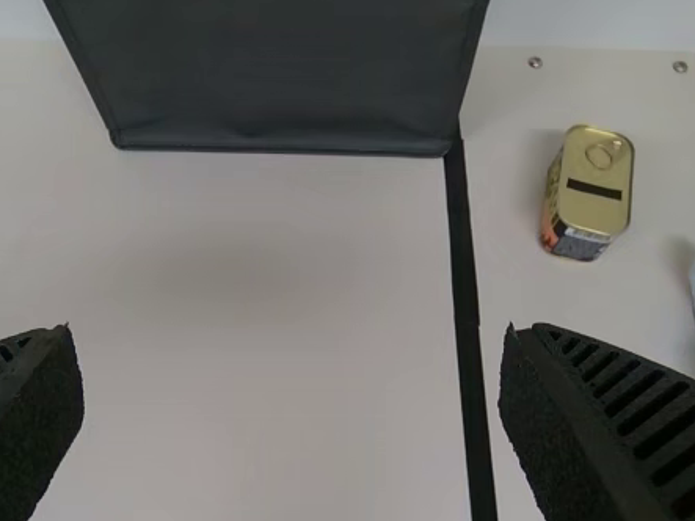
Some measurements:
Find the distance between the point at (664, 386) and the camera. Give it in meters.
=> Somewhere near 0.087 m.
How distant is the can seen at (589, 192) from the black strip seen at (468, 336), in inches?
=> Close to 5.7 in.
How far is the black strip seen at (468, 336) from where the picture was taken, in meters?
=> It's roughly 0.468 m from the lens.
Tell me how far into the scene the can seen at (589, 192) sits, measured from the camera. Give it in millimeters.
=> The camera is 477 mm from the can seen at (589, 192).
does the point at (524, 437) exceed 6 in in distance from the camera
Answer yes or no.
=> no
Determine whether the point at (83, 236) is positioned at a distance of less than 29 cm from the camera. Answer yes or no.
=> no
